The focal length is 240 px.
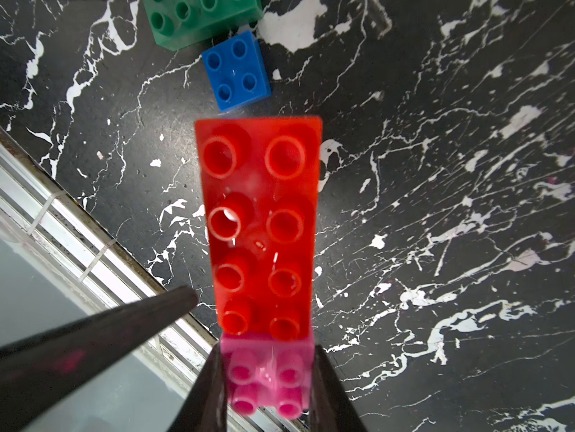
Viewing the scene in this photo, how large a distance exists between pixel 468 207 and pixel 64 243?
0.35 metres

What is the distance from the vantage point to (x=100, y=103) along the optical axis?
0.566 feet

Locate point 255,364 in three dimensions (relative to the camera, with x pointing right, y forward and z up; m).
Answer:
(-0.011, 0.080, -0.047)

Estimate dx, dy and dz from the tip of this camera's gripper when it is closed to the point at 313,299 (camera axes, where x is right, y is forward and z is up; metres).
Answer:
(0.028, 0.121, -0.018)

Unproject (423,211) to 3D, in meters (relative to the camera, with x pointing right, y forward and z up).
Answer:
(0.096, 0.179, 0.003)

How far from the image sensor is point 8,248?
0.755 feet

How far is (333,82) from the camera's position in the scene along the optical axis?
0.511ft

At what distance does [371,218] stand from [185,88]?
0.522 feet

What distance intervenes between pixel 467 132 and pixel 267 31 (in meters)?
0.14

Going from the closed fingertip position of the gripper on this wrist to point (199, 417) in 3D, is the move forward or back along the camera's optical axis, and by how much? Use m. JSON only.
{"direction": "back", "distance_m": 0.037}

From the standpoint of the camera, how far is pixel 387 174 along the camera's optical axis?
17.2cm

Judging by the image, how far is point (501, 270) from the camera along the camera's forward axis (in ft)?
0.62

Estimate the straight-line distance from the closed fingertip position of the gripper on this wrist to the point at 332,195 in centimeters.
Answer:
11.5

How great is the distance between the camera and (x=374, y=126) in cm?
16.3

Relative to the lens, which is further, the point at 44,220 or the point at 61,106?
the point at 44,220

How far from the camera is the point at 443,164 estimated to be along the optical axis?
0.548ft

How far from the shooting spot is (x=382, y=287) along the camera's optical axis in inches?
8.04

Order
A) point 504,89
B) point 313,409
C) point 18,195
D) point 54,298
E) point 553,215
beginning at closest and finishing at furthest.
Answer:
1. point 313,409
2. point 504,89
3. point 553,215
4. point 18,195
5. point 54,298

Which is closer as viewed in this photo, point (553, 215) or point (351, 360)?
point (553, 215)

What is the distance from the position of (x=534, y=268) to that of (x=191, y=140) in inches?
10.44

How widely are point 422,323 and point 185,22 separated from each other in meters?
0.27

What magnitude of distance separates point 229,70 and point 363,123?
0.09 meters

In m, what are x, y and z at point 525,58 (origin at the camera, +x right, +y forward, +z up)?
(0.131, 0.144, 0.081)

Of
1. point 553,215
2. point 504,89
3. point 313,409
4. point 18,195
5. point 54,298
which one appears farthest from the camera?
point 54,298

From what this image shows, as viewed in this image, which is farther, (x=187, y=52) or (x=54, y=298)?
(x=54, y=298)

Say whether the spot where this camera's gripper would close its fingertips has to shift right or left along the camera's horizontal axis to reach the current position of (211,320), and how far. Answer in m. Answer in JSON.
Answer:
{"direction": "left", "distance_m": 0.072}

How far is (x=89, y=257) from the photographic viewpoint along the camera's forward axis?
225 millimetres
